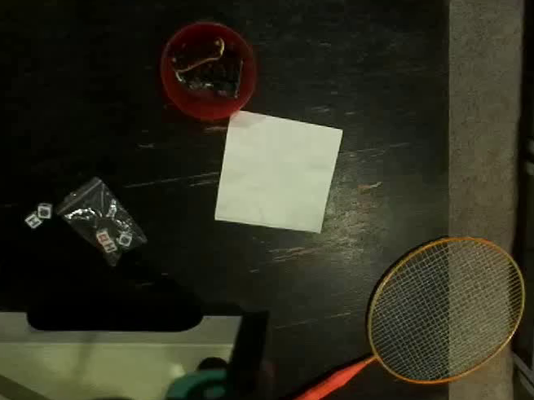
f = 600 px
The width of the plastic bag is 0.073m.
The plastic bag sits 0.861m from the camera.
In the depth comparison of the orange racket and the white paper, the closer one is the white paper.
